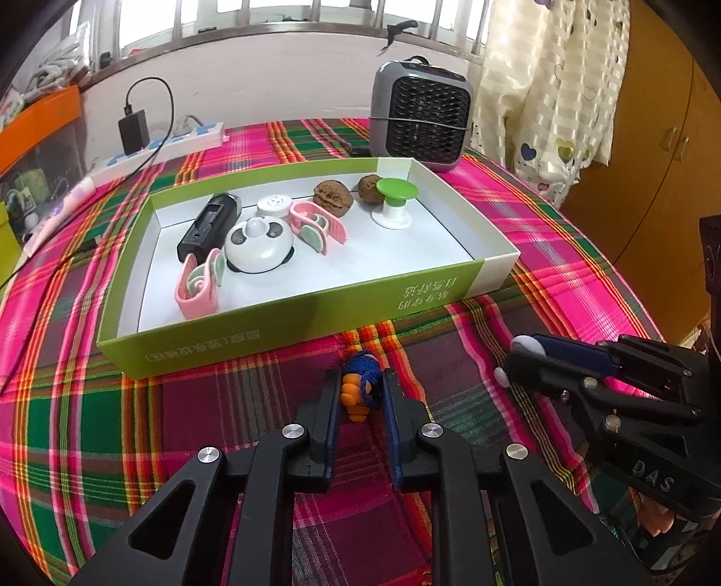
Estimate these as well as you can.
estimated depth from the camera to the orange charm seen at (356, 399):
0.109 m.
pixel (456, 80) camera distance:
0.212 m.
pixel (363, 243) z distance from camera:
0.195 m.
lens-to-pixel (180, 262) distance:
0.165 m.
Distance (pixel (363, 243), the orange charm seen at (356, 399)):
0.119 m.
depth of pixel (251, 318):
0.108 m.
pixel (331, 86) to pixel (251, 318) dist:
0.577 m.
